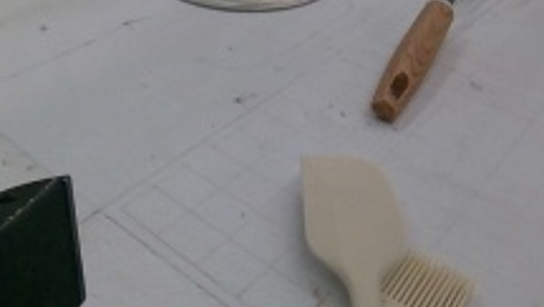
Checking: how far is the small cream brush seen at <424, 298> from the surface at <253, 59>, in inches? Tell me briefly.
approx 7.7 in
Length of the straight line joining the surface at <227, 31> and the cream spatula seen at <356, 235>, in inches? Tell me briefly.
It comes to 8.1 in.
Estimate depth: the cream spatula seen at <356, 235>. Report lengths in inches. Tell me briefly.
The depth is 8.6 in.
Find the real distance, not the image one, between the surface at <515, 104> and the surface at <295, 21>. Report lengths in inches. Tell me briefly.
Roughly 6.2 in in a straight line.
